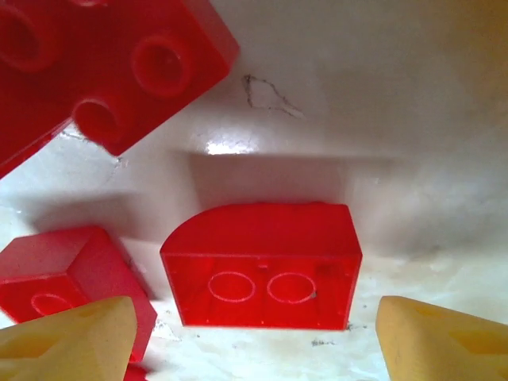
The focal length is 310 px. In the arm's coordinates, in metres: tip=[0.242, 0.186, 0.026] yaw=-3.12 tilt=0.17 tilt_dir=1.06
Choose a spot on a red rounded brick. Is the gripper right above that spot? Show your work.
Red rounded brick: pixel (262, 270)
Going straight down, the gripper lands at: (256, 311)
Offset right in the picture ≈ 0.002 m
Offset up in the picture ≈ 0.022 m
Picture right, in the arm's axes = (cos(yaw), sin(yaw)) = (cos(-3.12), sin(-3.12)) = (-1.000, -0.022)
Picture up, in the arm's axes = (-sin(yaw), cos(yaw)) = (0.022, -1.000)
Move = offset right × picture right + offset up × picture up = 0.002 × (-1.000, -0.022) + 0.022 × (0.022, -1.000) = (-0.002, -0.022) m
Goal = tip + move = (0.242, 0.186) + (-0.002, -0.022) = (0.240, 0.164) m
Length of the move = √((-0.002)² + (-0.022)²) = 0.022 m
Lined up (within 0.02 m)? 0.022 ≥ 0.02, so no
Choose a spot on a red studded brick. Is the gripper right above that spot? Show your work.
Red studded brick: pixel (110, 55)
Going straight down, the gripper lands at: (256, 311)
Offset right in the picture ≈ -0.023 m
Offset up in the picture ≈ 0.072 m
Picture right, in the arm's axes = (cos(yaw), sin(yaw)) = (cos(-3.12), sin(-3.12)) = (-1.000, -0.022)
Picture up, in the arm's axes = (-sin(yaw), cos(yaw)) = (0.022, -1.000)
Move = offset right × picture right + offset up × picture up = -0.023 × (-1.000, -0.022) + 0.072 × (0.022, -1.000) = (0.025, -0.071) m
Goal = tip + move = (0.242, 0.186) + (0.025, -0.071) = (0.267, 0.115) m
Length of the move = √(0.025² + (-0.071)²) = 0.075 m
Lined up (within 0.02 m)? 0.075 ≥ 0.02, so no
